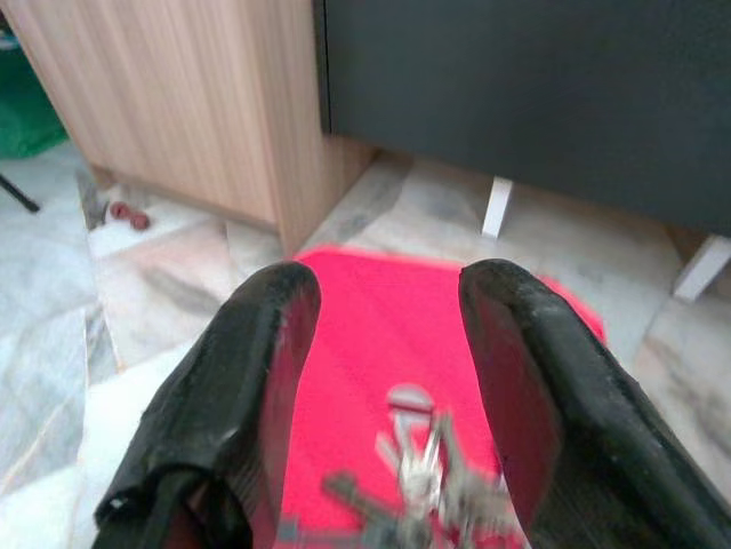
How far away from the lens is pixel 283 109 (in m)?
0.799

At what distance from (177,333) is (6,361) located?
30.3 centimetres

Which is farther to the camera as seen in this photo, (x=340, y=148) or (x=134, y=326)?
(x=340, y=148)

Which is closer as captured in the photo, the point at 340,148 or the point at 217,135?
the point at 217,135

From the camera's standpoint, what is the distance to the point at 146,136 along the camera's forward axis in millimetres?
932

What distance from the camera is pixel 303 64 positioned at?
2.648 feet

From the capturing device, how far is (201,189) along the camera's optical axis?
972 mm

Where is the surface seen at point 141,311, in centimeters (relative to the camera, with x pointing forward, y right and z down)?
(90.7, -44.0, 8.0)

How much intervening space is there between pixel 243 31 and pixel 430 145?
1.220ft

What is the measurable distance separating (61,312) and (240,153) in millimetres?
481

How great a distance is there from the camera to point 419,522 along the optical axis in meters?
0.224

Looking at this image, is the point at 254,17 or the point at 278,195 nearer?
the point at 254,17

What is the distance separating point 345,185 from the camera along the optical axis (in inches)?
44.17

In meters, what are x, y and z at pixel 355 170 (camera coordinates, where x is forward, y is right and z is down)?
(1.150, -0.021, -0.249)

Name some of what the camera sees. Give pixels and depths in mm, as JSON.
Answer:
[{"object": "keys", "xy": [418, 479], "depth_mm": 240}, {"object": "stool", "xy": [367, 309], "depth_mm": 340}]

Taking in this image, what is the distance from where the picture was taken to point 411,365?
0.302m

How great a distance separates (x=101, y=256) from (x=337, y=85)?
24.99 inches

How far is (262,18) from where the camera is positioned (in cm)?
67.8
